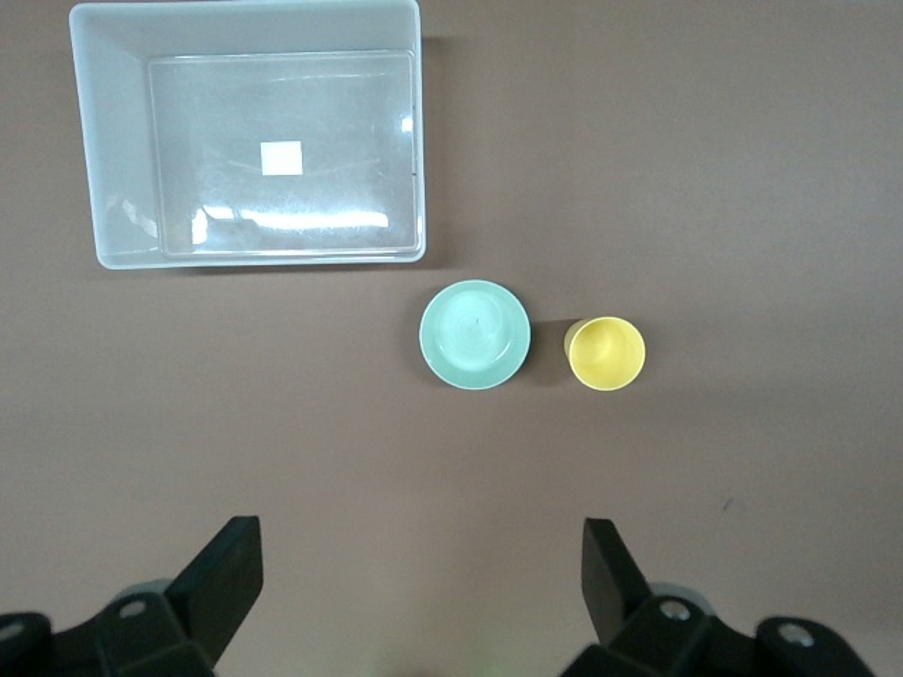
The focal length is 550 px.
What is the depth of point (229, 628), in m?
0.13
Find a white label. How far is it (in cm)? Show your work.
Pixel: (280, 155)
Opposite edges: (261, 159), (300, 157)
Size in the image = √((300 − 261)² + (159 − 157)²) = 39 px
Actual size ≈ 4.4 cm
Distance from the camera = focal length × actual size / size in the image = 550 × 4.4 / 39 = 62.1 cm
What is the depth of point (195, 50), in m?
0.58
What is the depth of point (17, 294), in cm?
62.9
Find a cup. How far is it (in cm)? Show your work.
Pixel: (603, 346)
Opposite edges: (605, 318), (605, 389)
Size in the image = 389 − 318 = 71 px
Actual size ≈ 7.9 cm
Distance from the camera = focal length × actual size / size in the image = 550 × 7.9 / 71 = 61.2 cm
